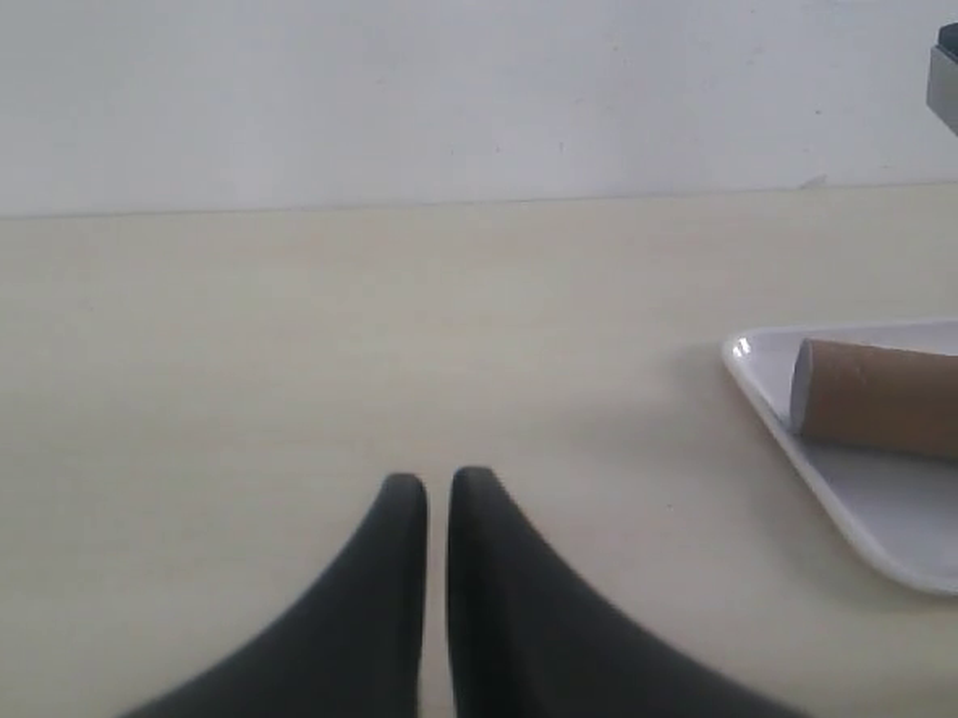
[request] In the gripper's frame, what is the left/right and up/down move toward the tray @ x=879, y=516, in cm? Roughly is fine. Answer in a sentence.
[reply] It's 20 cm to the right and 12 cm down in the gripper's frame.
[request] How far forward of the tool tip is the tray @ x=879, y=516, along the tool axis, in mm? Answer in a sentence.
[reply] Along where the gripper points, the separation between its tips and the tray @ x=879, y=516 is 212 mm.
